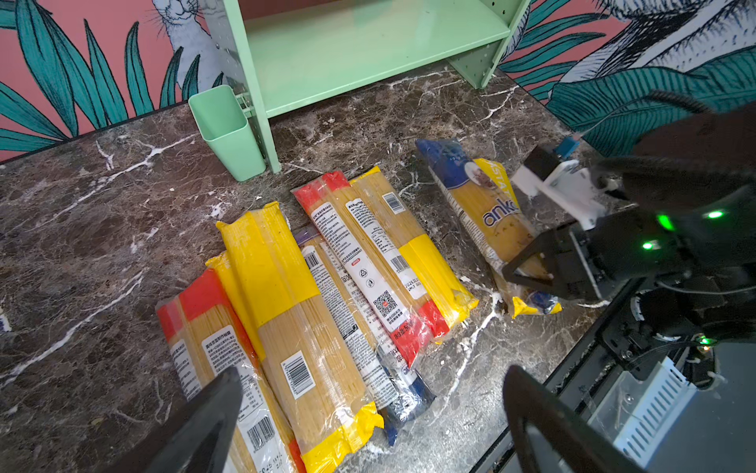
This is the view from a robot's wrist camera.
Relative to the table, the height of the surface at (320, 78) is 12.6 cm.
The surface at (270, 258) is 4.9 cm above the table.
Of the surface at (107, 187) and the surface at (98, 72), the surface at (107, 187) is lower.
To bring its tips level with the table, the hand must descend 27.7 cm.
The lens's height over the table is 38.3 cm.
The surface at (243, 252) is 5.0 cm above the table.
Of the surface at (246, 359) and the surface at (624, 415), the surface at (246, 359) is higher.
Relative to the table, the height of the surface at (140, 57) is 6.8 cm.
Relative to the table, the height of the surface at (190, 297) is 3.9 cm.
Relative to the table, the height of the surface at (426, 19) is 12.7 cm.
